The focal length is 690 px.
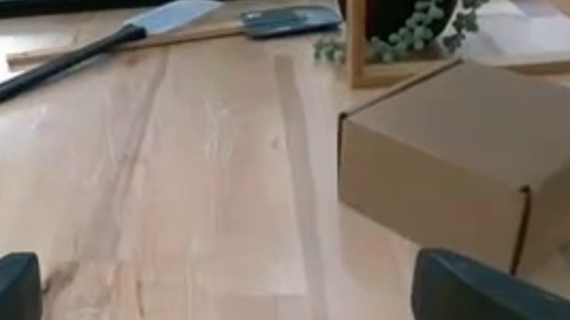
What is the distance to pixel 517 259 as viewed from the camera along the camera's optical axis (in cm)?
32.1

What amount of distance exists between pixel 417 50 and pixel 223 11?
0.661ft

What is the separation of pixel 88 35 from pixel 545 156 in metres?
0.450

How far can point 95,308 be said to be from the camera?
0.314 metres

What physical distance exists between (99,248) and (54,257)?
0.024 m

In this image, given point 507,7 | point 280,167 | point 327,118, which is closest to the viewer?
point 280,167

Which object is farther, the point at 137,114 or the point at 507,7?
the point at 507,7

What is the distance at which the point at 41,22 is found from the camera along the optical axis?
27.11 inches

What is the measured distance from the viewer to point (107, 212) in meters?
0.383

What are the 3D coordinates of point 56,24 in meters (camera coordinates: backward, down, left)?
(-0.680, -0.138, 0.232)

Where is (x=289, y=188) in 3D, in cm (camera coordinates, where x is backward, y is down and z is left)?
(-40.1, 1.6, -0.1)

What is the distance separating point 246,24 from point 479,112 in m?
0.306

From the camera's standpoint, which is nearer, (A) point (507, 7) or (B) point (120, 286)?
(B) point (120, 286)

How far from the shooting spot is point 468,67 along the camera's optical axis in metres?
0.413

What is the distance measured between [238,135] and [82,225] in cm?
12.9

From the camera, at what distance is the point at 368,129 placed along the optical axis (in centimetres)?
35.5

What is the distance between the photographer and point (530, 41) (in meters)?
0.578

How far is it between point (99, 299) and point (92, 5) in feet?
1.535

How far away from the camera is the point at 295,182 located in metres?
0.408

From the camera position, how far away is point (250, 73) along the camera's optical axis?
54.8 centimetres

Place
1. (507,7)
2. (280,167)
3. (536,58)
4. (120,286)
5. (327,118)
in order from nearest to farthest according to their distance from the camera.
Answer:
(120,286) < (280,167) < (327,118) < (536,58) < (507,7)

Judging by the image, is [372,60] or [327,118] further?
[372,60]

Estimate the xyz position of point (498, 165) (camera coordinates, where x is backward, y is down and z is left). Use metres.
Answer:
(-0.323, 0.003, -0.091)
